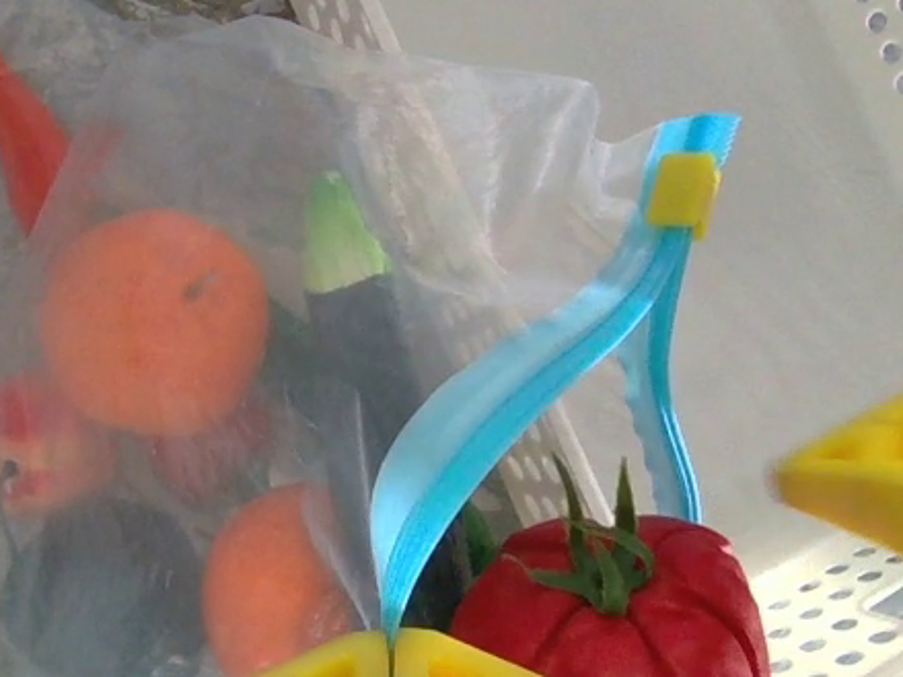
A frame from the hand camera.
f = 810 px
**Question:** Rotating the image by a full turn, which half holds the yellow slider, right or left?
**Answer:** Right

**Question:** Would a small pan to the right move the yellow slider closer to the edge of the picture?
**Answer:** No

